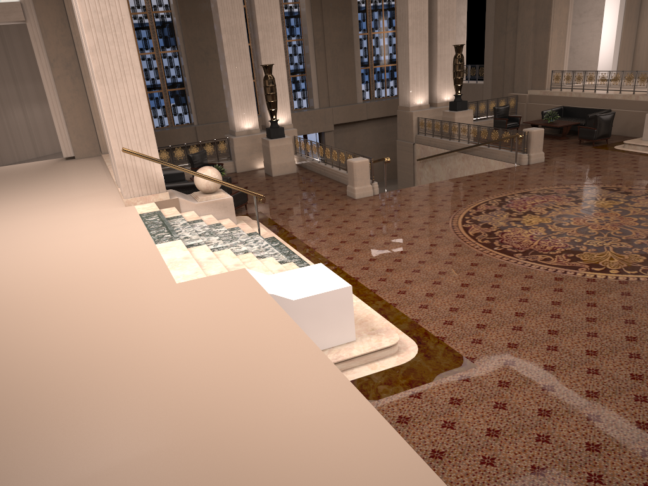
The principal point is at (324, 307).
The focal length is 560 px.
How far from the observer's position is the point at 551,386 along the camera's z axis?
5350 millimetres

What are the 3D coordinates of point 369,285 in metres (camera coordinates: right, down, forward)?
(0.65, -0.30, 7.91)

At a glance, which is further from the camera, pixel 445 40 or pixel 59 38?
pixel 445 40

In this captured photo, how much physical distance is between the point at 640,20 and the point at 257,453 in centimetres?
2344

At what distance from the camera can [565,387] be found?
5.31 metres

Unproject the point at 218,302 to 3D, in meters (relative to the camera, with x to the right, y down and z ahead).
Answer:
(-1.03, -0.05, 5.43)

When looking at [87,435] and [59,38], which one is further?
[59,38]

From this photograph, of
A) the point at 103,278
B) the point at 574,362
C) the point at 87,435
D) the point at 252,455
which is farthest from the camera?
the point at 103,278

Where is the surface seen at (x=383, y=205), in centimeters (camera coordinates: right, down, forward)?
(124, -212, 1165)

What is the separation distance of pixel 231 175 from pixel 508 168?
746 cm

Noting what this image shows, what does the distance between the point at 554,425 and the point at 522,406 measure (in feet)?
1.15

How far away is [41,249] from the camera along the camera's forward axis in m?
7.55

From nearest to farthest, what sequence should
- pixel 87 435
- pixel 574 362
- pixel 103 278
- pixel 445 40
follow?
pixel 87 435 < pixel 574 362 < pixel 103 278 < pixel 445 40

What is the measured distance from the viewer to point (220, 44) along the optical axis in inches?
599

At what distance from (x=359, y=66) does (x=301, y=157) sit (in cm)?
993

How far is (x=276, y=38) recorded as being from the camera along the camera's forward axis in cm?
1547

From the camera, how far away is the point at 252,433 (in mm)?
3525

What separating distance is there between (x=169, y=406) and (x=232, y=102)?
530 inches

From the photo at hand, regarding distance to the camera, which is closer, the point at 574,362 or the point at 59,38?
the point at 574,362

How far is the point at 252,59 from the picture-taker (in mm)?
22388

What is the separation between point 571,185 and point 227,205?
23.9ft

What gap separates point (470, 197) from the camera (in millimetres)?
11653

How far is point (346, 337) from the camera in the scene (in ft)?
20.1
